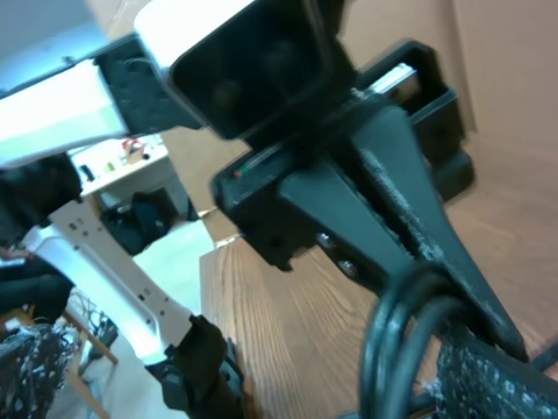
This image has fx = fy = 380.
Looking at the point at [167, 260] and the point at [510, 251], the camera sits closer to the point at [510, 251].
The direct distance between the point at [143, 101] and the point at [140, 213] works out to 3236 millimetres.
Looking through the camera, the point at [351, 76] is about 137 millimetres away.
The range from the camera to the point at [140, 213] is 3263 millimetres.
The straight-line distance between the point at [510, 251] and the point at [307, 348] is 344 millimetres.
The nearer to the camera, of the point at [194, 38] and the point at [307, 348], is the point at [194, 38].
